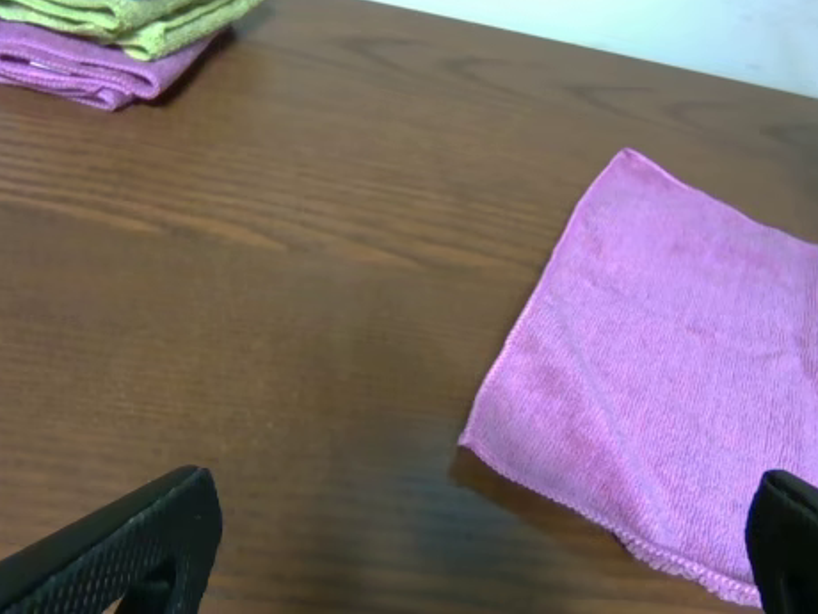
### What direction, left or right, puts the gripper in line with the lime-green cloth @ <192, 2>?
I'd say left.

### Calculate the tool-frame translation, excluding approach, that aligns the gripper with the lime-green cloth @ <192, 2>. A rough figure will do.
Move 19 cm left and 8 cm up.

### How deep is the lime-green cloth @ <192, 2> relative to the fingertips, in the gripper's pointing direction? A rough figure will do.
Approximately 36 cm.

